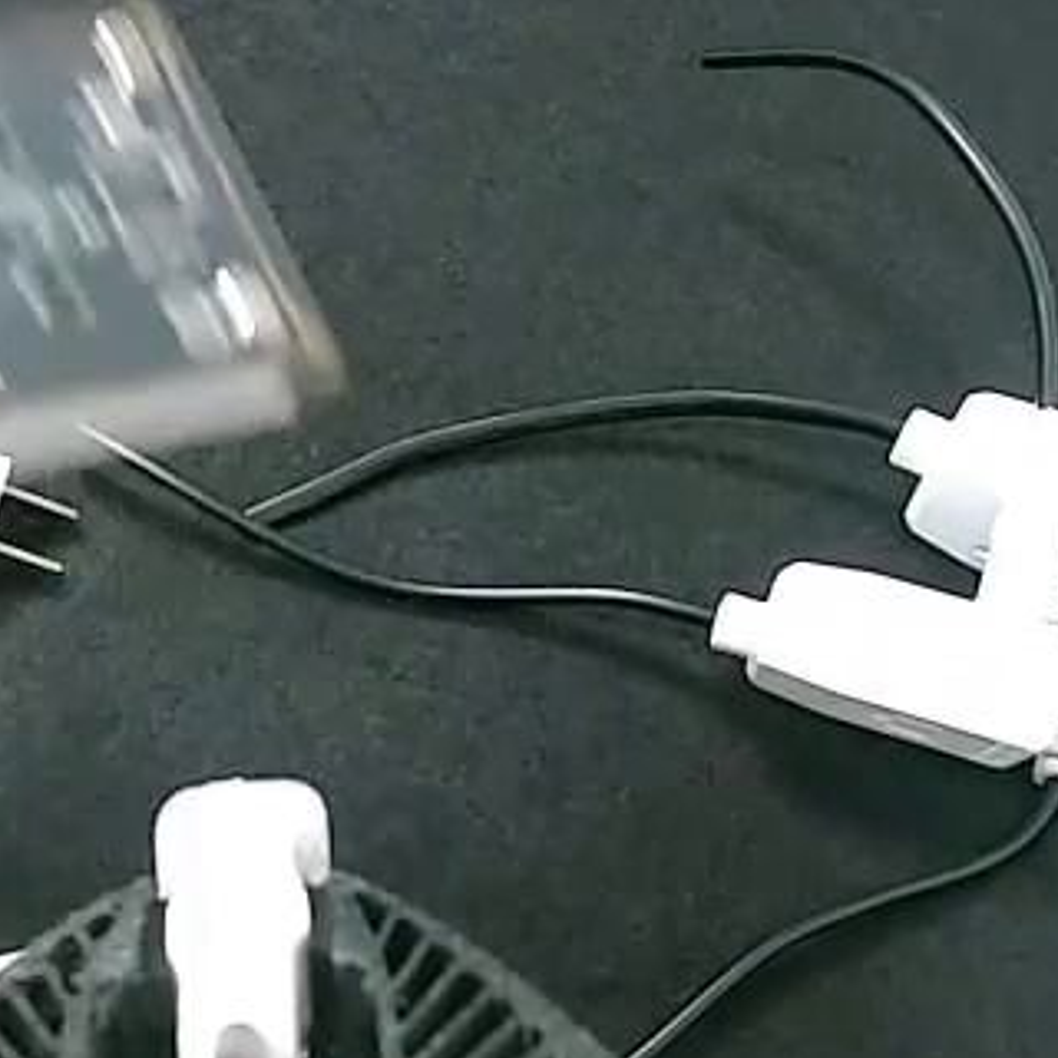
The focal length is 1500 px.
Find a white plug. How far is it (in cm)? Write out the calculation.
Location: (236, 884)
Edge pixels: (165, 951), (310, 940)
Size in pixels = √((310 − 165)² + (951 − 940)²) = 145 px
Physical size ≈ 1.2 cm
Depth = focal length × physical size ÷ size in pixels = 1500 × 1.2 ÷ 145 = 12.4 cm
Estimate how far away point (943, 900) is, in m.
0.25
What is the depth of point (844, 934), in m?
0.25
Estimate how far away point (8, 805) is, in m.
0.26
